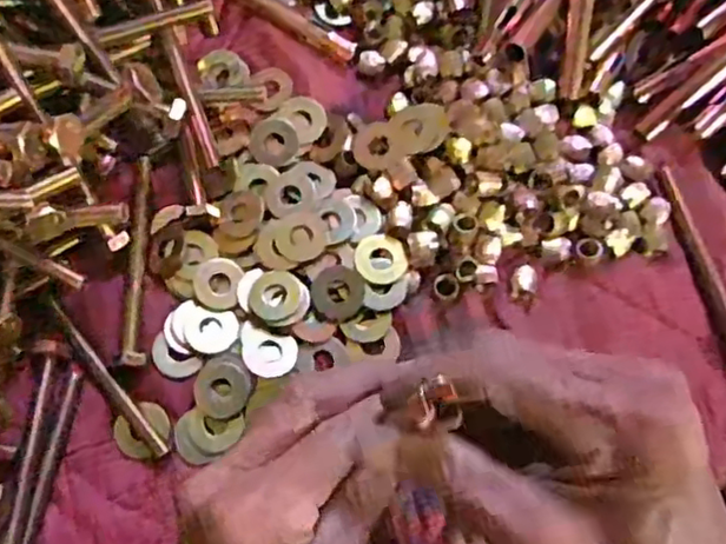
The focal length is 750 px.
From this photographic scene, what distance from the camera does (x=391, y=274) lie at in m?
0.349

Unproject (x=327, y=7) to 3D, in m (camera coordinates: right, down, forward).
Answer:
(-0.020, -0.139, 0.397)

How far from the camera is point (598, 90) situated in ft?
1.280

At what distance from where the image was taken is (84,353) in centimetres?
32.6

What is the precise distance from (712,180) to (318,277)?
0.200 meters

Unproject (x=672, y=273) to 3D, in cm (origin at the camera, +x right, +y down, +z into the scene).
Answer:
(14.4, 0.1, 37.1)

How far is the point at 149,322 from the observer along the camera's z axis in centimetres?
33.8

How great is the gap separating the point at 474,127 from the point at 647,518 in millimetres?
190

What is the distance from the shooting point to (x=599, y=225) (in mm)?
371

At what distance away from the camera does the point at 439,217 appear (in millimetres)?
356

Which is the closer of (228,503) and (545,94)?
(228,503)

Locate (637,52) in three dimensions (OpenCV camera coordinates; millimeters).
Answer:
(135, -110, 396)

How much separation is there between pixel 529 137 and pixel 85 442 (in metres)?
0.251

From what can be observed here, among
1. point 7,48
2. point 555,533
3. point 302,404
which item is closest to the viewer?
point 555,533

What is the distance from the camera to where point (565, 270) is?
1.190 feet

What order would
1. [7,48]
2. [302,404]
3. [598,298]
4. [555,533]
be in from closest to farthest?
[555,533]
[302,404]
[7,48]
[598,298]

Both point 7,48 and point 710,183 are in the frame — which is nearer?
point 7,48

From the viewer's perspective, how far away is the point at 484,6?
1.243 ft

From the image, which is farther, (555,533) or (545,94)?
(545,94)

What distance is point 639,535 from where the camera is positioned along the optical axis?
226 millimetres

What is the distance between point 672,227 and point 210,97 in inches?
9.15

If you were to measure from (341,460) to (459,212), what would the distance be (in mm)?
142

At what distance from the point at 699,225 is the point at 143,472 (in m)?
0.286
